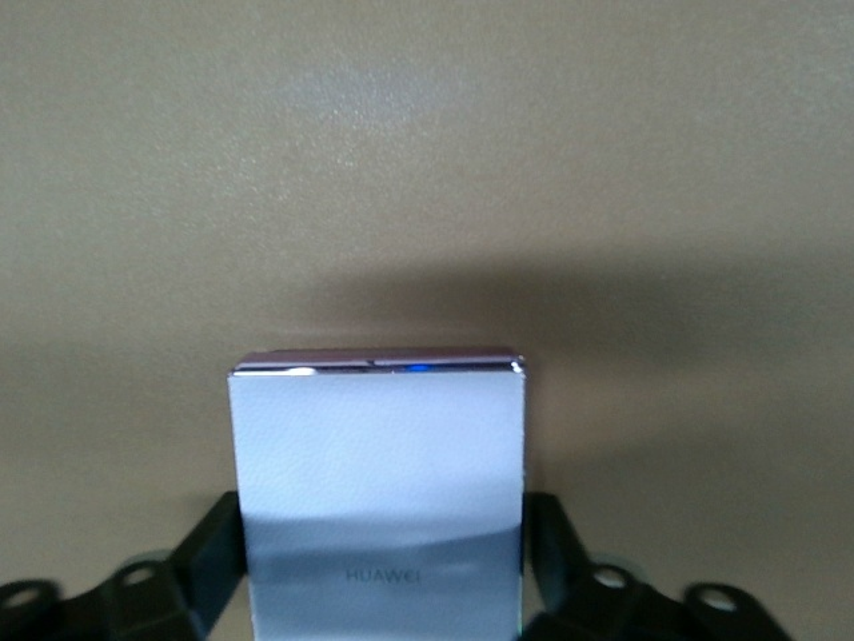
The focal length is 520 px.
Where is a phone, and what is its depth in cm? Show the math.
Location: (380, 468)
Opposite edges: (239, 494), (522, 494)
Size in pixels = 522 − 239 = 283 px
True size ≈ 7.1 cm
Depth = focal length × true size ÷ size in pixels = 520 × 7.1 ÷ 283 = 13.0 cm
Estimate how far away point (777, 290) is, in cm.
13.4
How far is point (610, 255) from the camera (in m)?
0.136
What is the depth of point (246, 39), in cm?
13.3
